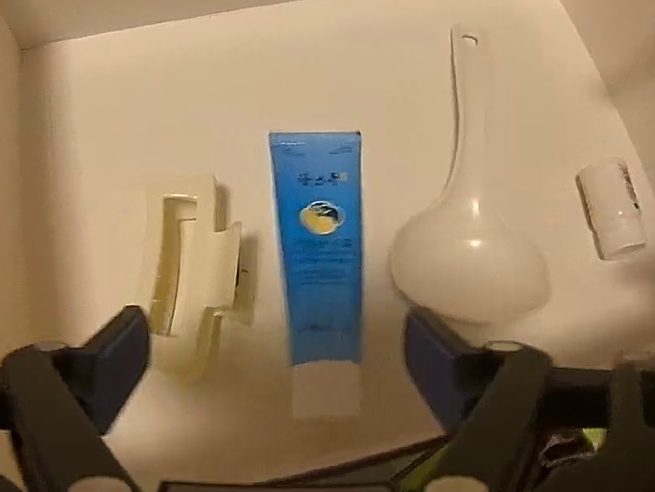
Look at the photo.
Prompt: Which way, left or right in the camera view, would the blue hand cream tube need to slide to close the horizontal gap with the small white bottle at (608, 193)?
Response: Right.

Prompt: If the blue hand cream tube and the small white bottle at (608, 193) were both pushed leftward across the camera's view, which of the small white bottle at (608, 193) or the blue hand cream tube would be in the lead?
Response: The blue hand cream tube.

